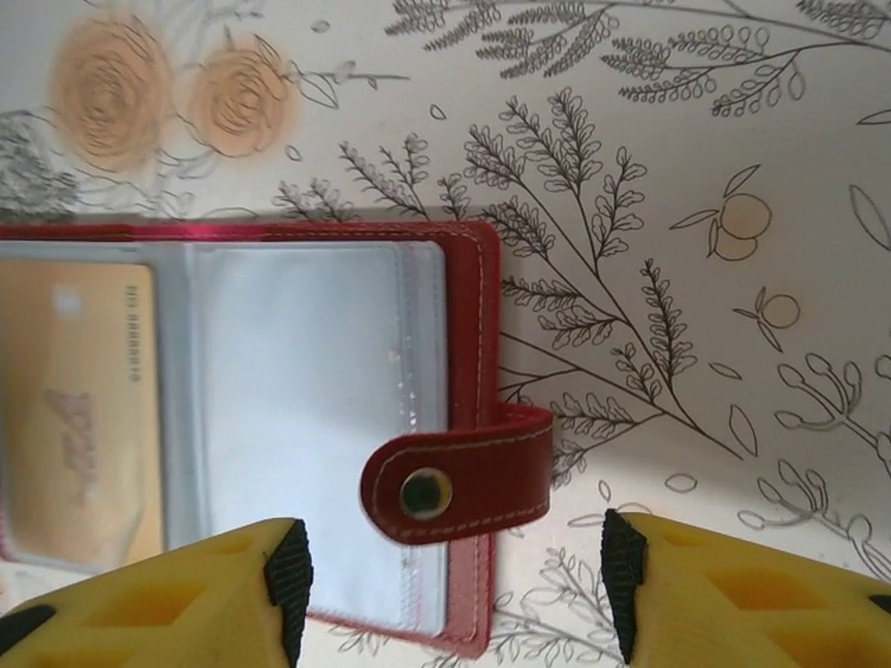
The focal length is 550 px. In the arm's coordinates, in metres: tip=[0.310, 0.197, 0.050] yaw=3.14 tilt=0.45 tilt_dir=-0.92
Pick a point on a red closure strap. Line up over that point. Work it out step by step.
Red closure strap: at (496, 466)
Spot straight below the gripper: (470, 517)
Error right in the image ≈ 0.004 m
Error up in the image ≈ 0.008 m
Image right, in the arm's axes = (cos(yaw), sin(yaw)) = (cos(3.14), sin(3.14)) = (-1.000, 0.002)
Image up, in the arm's axes = (-sin(yaw), cos(yaw)) = (-0.002, -1.000)
Move = error right × image right + error up × image up = 0.004 × (-1.000, 0.002) + 0.008 × (-0.002, -1.000) = (-0.004, -0.008) m
Target = tip + move = (0.310, 0.197) + (-0.004, -0.008) = (0.306, 0.189) m
Distance to move = √((-0.004)² + (-0.008)²) = 0.009 m
Lined up already (within 0.02 m)? 0.009 < 0.02, so yes
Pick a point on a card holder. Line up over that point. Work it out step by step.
Card holder: at (329, 351)
Spot straight below the gripper: (470, 517)
Error right in the image ≈ -0.038 m
Error up in the image ≈ 0.029 m
Image right, in the arm's axes = (cos(yaw), sin(yaw)) = (cos(3.14), sin(3.14)) = (-1.000, 0.002)
Image up, in the arm's axes = (-sin(yaw), cos(yaw)) = (-0.002, -1.000)
Move = error right × image right + error up × image up = -0.038 × (-1.000, 0.002) + 0.029 × (-0.002, -1.000) = (0.038, -0.029) m
Target = tip + move = (0.310, 0.197) + (0.038, -0.029) = (0.348, 0.168) m
Distance to move = √(0.038² + (-0.029)²) = 0.048 m
Lined up already (within 0.02 m)? 0.048 ≥ 0.02, so no
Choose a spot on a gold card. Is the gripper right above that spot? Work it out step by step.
Gold card: at (78, 361)
Spot straight below the gripper: (470, 517)
Error right in the image ≈ -0.113 m
Error up in the image ≈ 0.026 m
Image right, in the arm's axes = (cos(yaw), sin(yaw)) = (cos(3.14), sin(3.14)) = (-1.000, 0.002)
Image up, in the arm's axes = (-sin(yaw), cos(yaw)) = (-0.002, -1.000)
Move = error right × image right + error up × image up = -0.113 × (-1.000, 0.002) + 0.026 × (-0.002, -1.000) = (0.113, -0.026) m
Target = tip + move = (0.310, 0.197) + (0.113, -0.026) = (0.423, 0.171) m
Distance to move = √(0.113² + (-0.026)²) = 0.116 m
Lined up (within 0.02 m)? 0.116 ≥ 0.02, so no
